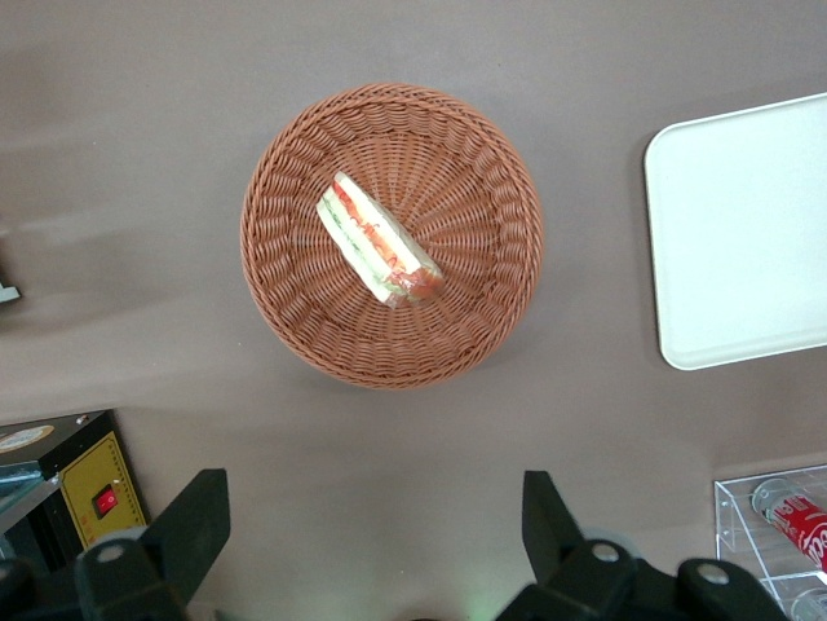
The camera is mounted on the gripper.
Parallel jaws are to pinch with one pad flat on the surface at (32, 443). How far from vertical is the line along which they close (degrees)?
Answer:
89 deg
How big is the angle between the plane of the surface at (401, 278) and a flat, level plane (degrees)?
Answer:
23 deg
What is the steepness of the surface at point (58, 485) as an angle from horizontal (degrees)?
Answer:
88 deg
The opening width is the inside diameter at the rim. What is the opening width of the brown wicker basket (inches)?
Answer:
10.7 in
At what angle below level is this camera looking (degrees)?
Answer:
77 deg
